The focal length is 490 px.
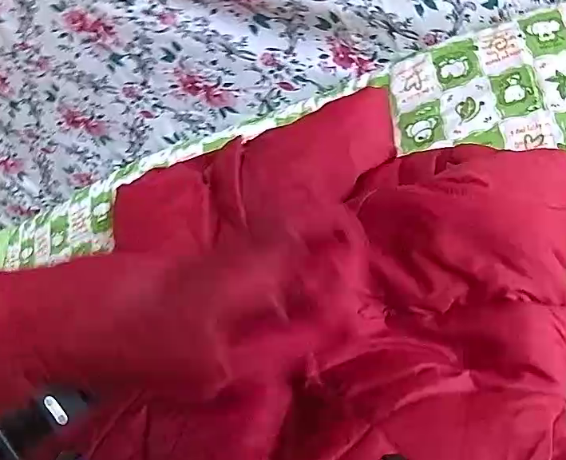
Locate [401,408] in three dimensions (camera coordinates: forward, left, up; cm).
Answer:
(18.4, -4.9, -6.9)

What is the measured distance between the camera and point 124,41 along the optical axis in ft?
1.41

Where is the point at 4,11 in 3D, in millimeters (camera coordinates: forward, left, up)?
(409, 268, 239)

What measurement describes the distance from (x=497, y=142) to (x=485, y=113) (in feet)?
0.10

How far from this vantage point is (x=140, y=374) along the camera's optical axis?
7.77 inches

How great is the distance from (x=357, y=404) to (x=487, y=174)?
0.408 feet

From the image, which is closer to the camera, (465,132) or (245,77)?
(465,132)

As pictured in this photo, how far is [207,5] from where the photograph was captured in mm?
406

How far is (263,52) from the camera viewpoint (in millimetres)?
431

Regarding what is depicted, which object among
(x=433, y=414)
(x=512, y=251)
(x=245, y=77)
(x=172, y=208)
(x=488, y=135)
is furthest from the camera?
(x=245, y=77)

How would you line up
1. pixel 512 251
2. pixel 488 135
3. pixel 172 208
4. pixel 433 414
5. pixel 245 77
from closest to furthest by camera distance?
pixel 433 414, pixel 512 251, pixel 488 135, pixel 172 208, pixel 245 77

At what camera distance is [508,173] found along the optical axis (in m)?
0.22

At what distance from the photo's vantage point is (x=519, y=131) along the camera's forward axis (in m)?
0.32

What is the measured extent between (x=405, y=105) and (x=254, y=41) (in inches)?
5.72

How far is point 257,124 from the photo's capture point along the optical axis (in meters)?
0.46

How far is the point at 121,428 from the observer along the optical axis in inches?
10.81

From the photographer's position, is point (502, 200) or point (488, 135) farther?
point (488, 135)

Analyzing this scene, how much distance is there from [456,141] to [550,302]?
186mm

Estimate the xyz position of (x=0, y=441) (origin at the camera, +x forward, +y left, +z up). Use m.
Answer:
(0.140, 0.099, -0.071)

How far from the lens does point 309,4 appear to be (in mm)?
386

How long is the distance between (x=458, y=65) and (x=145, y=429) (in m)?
0.35

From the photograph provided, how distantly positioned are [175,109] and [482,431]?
0.42 metres

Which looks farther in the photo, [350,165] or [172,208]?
[172,208]
